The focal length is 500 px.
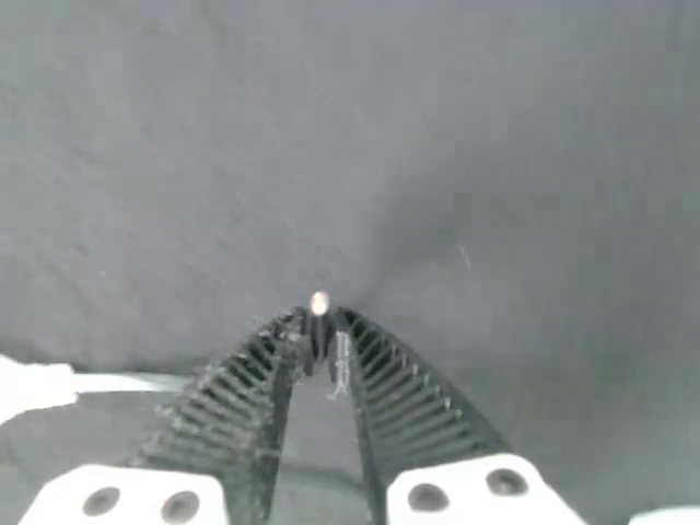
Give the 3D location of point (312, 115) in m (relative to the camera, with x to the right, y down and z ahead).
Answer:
(-0.008, -0.037, 0.131)

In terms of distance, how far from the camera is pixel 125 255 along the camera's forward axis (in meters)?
0.147

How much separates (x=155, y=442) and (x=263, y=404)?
0.020 metres

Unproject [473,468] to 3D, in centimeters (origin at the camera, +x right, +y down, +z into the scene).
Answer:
(2.0, 3.3, 7.8)

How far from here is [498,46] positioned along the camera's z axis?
123 mm

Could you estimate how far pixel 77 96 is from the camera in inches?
5.16

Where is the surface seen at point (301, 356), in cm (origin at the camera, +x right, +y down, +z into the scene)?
(-1.0, 2.4, 12.1)

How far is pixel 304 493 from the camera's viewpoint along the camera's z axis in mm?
180

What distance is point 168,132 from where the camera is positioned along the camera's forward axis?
0.134 meters

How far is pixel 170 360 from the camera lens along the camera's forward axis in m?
0.160

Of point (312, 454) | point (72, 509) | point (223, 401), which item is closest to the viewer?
point (72, 509)

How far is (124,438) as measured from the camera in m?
0.172

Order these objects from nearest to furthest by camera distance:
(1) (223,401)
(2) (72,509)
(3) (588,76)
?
(2) (72,509) → (1) (223,401) → (3) (588,76)

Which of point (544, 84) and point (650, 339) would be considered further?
point (650, 339)

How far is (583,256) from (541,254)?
0.039 ft

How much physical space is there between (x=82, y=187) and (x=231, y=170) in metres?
0.043

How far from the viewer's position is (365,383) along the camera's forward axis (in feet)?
0.334

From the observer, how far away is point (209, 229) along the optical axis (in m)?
0.144

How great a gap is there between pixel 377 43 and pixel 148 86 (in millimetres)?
60

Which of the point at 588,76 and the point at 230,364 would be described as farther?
the point at 588,76

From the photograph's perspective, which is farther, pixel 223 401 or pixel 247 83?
pixel 247 83

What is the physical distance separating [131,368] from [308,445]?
6.5 cm

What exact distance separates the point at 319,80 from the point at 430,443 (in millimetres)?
90
